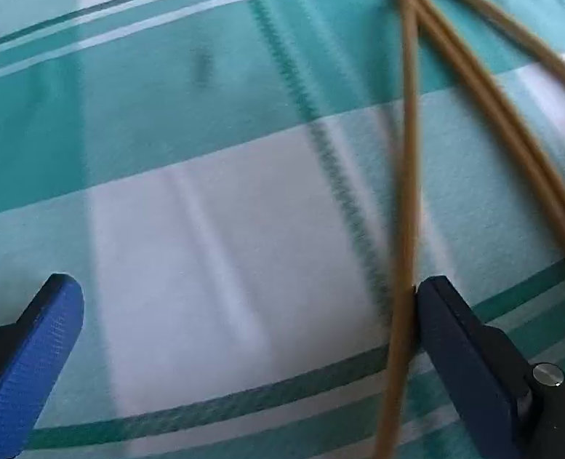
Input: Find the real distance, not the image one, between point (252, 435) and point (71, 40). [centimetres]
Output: 16.9
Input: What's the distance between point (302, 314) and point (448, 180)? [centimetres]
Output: 6.3
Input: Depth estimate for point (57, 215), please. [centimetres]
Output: 13.5
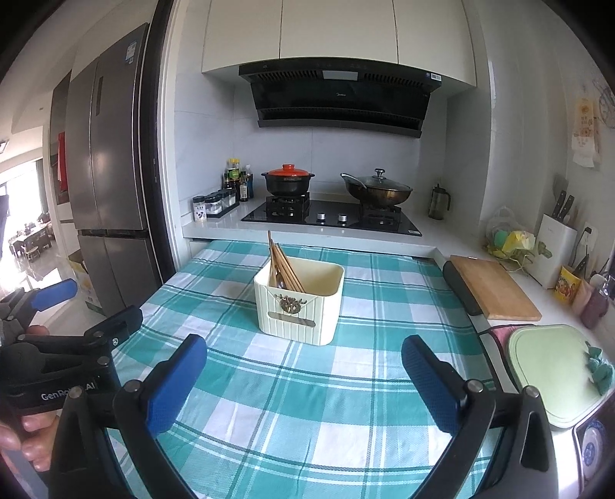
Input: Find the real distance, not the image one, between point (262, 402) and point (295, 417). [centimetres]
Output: 6.0
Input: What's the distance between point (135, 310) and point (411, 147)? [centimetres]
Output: 140.3
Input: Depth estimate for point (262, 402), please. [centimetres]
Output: 33.7
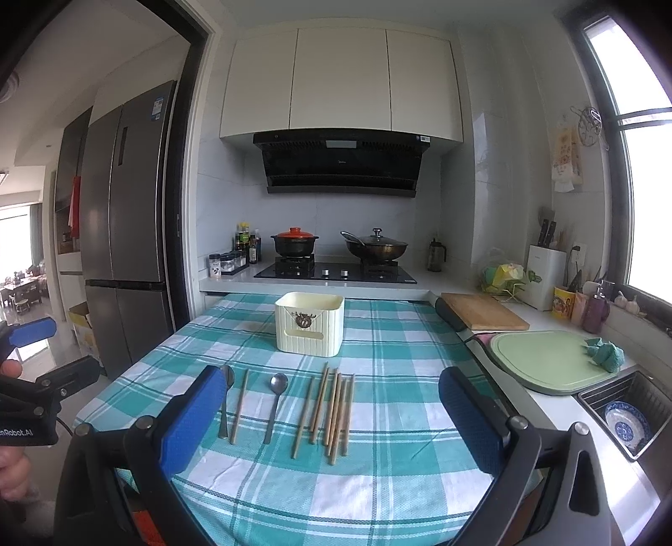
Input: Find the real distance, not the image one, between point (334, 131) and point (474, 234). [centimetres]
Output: 81.9
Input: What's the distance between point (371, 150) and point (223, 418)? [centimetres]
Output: 135.1
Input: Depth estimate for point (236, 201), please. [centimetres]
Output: 143.4
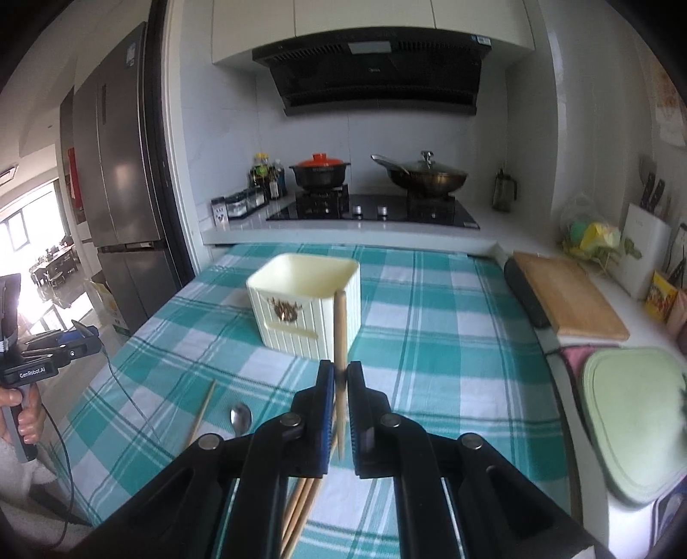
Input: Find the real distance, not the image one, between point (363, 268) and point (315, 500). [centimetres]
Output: 54.6
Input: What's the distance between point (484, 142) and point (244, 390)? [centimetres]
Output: 133.1
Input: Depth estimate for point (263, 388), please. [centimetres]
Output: 37.6
